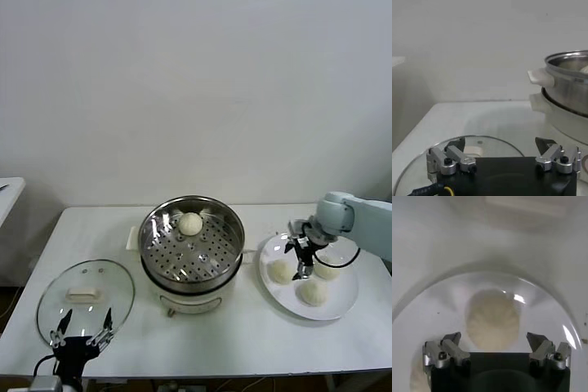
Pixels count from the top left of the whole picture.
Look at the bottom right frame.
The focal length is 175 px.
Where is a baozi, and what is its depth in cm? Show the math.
Position in the image: (493, 320)
Edge pixels: (466, 321), (519, 321)
Span in the image = 519 - 466 = 53 px
Actual span ≈ 8.3 cm
Distance from the camera = focal length × actual span / span in the image = 175 × 8.3 / 53 = 27.4 cm
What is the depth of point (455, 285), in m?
0.260
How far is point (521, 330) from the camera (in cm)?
28.1
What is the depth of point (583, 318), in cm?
30.2
